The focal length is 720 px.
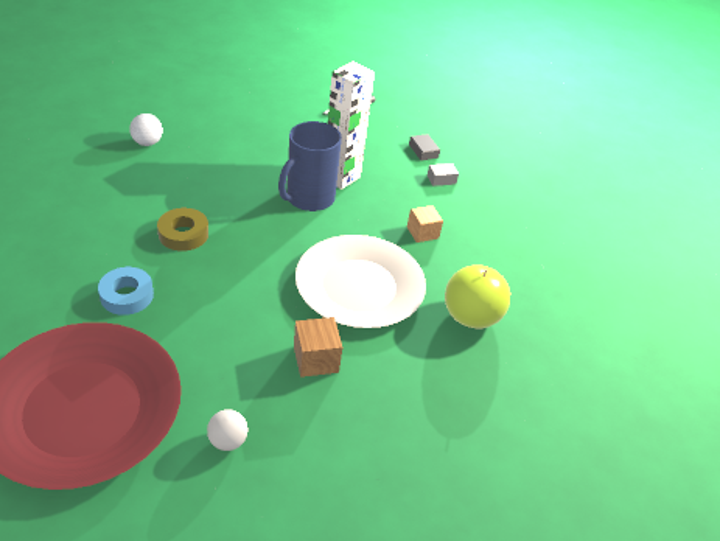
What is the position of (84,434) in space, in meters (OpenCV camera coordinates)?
(-0.293, 0.174, 0.746)

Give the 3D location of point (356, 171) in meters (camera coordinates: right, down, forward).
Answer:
(-0.005, -0.153, 1.108)

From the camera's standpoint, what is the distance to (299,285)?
3.028ft

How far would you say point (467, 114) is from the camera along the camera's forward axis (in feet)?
4.25

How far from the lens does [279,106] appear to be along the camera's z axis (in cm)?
125.1

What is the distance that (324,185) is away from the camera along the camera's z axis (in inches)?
40.54

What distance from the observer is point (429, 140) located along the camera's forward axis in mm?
1189

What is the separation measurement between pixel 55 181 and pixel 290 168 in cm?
36.1

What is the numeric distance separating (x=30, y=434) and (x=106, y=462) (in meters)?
0.10

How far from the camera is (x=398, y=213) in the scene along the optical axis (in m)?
1.07

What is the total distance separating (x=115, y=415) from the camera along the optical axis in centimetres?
76.7

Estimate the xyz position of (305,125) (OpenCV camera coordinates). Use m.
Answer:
(-0.079, -0.210, 1.031)

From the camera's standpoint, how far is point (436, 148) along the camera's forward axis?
1175 mm

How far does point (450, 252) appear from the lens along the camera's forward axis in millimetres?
1024

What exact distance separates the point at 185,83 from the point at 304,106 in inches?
8.67
